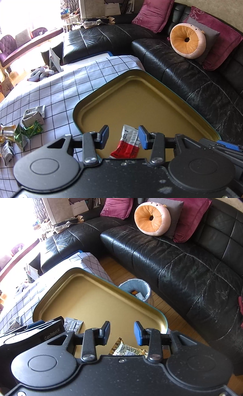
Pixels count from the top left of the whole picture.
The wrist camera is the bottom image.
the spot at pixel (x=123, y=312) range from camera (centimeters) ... 25
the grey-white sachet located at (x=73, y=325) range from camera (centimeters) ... 24
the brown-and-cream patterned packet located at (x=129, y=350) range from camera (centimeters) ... 19
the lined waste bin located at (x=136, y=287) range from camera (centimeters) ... 79
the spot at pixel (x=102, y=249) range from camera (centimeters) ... 115
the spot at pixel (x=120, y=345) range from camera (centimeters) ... 20
